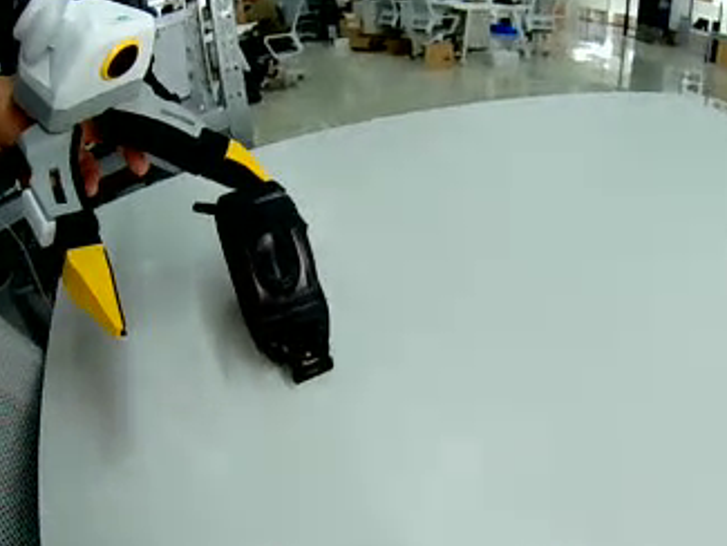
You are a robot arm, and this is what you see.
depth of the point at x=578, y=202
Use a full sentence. In camera coordinates, the point at x=578, y=202 has a depth of 37.6 centimeters.
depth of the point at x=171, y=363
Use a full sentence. In camera coordinates, the point at x=171, y=363 has a depth of 26.7 centimeters.
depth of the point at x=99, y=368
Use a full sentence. In camera coordinates, the point at x=99, y=368 has a depth of 27.6 centimeters.
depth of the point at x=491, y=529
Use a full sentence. In camera coordinates, the point at x=491, y=529 has a depth of 16.9 centimeters.
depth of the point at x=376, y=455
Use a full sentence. In camera coordinates, the point at x=376, y=455 has a depth of 20.6 centimeters.
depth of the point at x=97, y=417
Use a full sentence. In camera coordinates, the point at x=97, y=417 has a depth of 24.1 centimeters.
